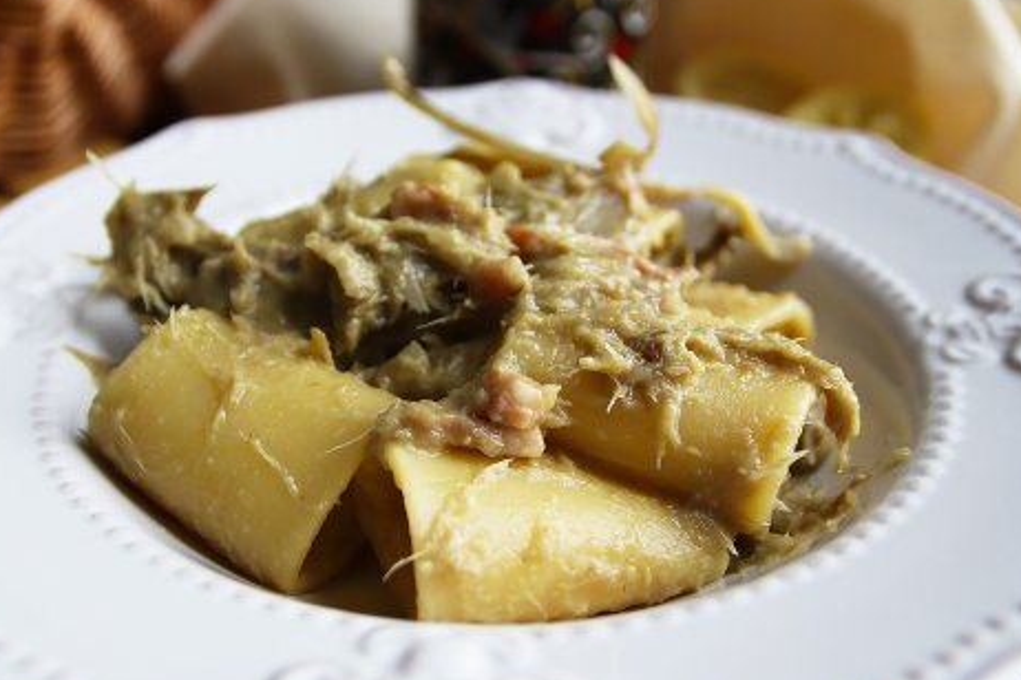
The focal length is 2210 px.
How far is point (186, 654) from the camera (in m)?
0.315
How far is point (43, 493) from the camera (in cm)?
35.5
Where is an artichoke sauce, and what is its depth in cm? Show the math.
Position in the image: (496, 301)
Endpoints: (111, 215), (847, 380)
Size in pixels = sqrt((847 - 111)**2 + (380 - 215)**2) = 754 px
Physical size ~ 13.1 cm
Distance = focal length * physical size / size in pixels = 2210 * 13.1 / 754 = 38.4 cm
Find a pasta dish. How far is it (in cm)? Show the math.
Position in the image: (480, 383)
Endpoints: (102, 369), (858, 416)
Size in pixels = sqrt((858 - 102)**2 + (416 - 369)**2) = 757 px
Physical size ~ 12.6 cm
Distance = focal length * physical size / size in pixels = 2210 * 12.6 / 757 = 36.8 cm
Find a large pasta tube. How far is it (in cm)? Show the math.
Position in the image: (524, 535)
Endpoints: (356, 513), (723, 561)
Size in pixels = sqrt((723 - 356)**2 + (561 - 513)**2) = 370 px
Physical size ~ 5.8 cm
Distance = focal length * physical size / size in pixels = 2210 * 5.8 / 370 = 34.6 cm
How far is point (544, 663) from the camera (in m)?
0.314
